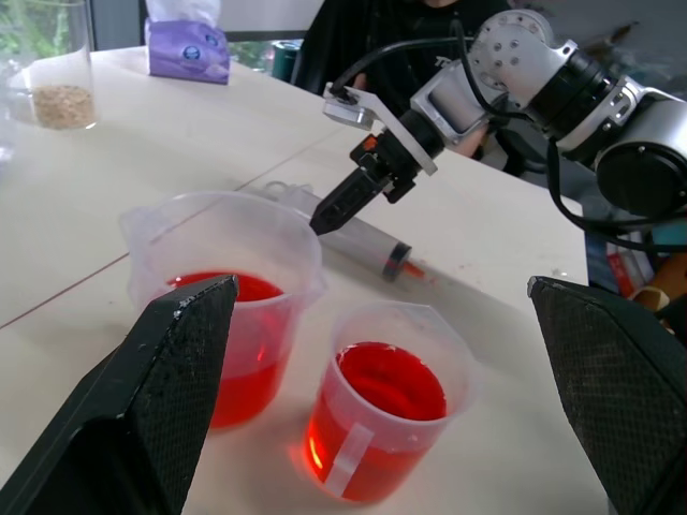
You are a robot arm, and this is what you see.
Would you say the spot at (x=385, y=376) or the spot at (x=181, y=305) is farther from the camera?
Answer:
The spot at (x=385, y=376).
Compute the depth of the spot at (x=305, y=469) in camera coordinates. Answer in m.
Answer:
0.238 meters.
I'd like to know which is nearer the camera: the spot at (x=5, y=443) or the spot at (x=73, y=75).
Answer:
The spot at (x=5, y=443).
